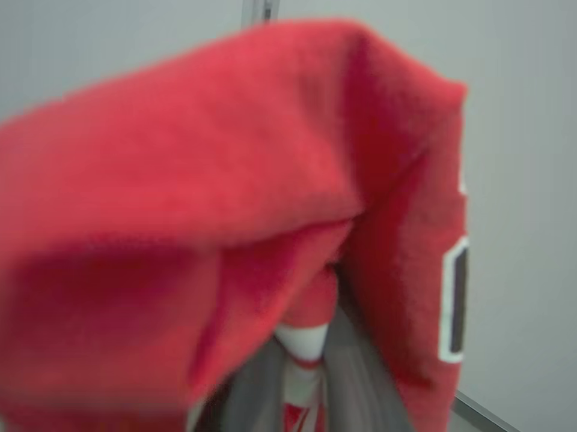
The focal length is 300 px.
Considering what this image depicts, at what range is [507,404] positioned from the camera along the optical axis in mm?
542

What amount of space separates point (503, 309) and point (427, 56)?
460mm

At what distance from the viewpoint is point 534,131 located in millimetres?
427

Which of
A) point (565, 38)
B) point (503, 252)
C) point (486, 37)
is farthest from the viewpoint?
point (503, 252)

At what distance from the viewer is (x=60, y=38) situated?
1.498 feet

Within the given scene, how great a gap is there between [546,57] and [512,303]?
1.287 ft

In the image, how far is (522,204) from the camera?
1.510ft

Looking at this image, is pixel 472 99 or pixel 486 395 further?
pixel 486 395

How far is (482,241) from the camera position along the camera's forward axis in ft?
1.666

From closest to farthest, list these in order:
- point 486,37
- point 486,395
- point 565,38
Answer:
point 565,38 < point 486,37 < point 486,395

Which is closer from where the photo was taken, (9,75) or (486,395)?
(9,75)

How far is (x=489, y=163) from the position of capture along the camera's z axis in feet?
1.549

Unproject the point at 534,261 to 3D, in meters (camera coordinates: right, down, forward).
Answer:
(0.400, 0.075, 0.467)

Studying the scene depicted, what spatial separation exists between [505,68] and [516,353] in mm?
484

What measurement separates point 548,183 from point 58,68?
2.599ft

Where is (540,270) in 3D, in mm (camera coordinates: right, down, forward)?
(409, 88, 465)

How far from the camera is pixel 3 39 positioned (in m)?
0.433

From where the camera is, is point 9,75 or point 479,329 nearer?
point 9,75

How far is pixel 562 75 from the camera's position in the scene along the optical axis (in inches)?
15.43

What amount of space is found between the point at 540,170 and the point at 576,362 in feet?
1.066

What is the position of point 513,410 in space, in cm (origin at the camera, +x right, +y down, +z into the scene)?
(42.6, 37.0, 53.7)

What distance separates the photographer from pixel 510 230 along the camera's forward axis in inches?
18.84

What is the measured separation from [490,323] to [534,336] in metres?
0.066
